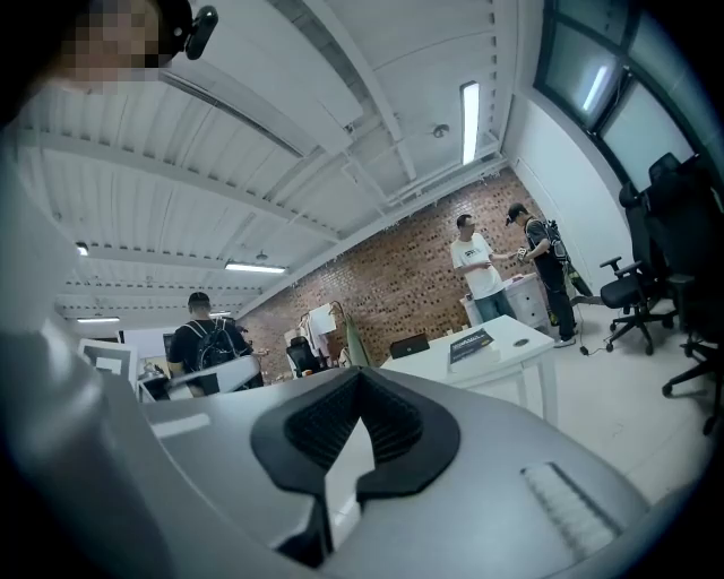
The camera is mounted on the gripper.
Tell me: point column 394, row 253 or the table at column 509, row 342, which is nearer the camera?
That's the table at column 509, row 342.
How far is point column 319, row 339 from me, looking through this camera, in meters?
Close to 2.942 meters.
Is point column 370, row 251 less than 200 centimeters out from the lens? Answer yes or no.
No.
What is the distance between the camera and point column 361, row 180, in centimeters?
215.0 centimeters or so.
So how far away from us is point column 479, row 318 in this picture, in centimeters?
Close to 200.1 centimeters.
